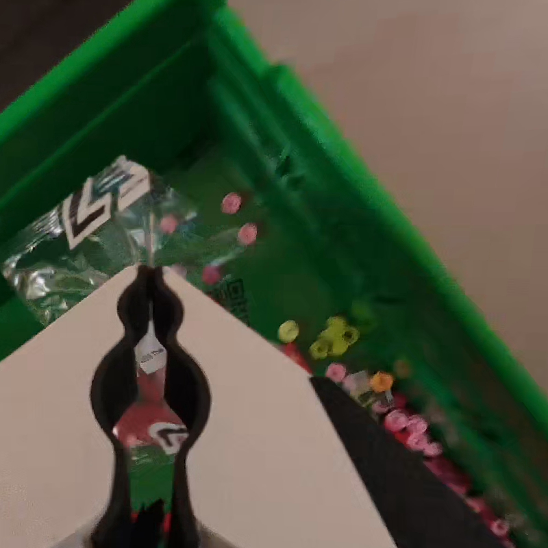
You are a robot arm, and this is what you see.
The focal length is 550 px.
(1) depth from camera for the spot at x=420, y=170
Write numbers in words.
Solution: Two hundred forty-three millimetres
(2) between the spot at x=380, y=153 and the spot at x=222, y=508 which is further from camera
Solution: The spot at x=380, y=153
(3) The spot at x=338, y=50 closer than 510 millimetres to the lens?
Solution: Yes
